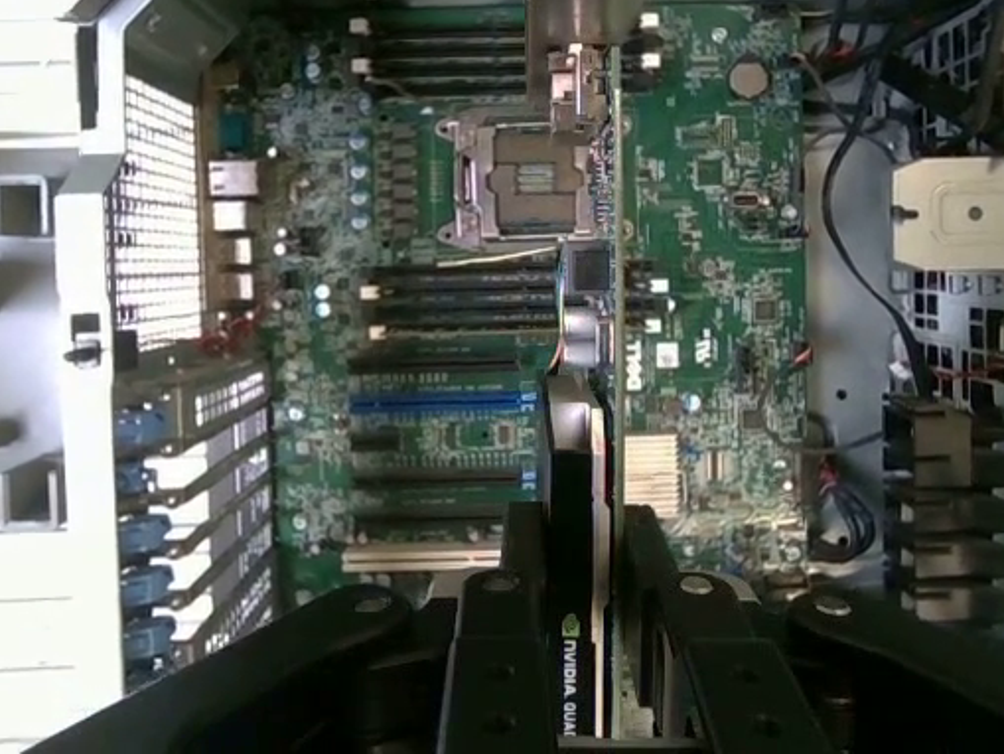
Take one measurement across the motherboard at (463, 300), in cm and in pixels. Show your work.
True size ≈ 28.8 cm
Opposite edges: (256, 307), (804, 290)
Apparent size = √((804 − 256)² + (307 − 290)²) = 548 px
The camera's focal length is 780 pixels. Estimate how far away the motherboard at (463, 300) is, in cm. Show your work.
Distance = focal length × true size ÷ apparent size = 780 × 28.8 ÷ 548 = 41.0 cm
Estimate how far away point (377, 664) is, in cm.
10.1
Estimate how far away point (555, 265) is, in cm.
40.7
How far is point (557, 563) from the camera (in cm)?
14.3
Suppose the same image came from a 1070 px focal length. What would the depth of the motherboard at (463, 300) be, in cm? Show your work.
Distance = focal length × true size ÷ apparent size = 1070 × 28.8 ÷ 548 = 56.2 cm
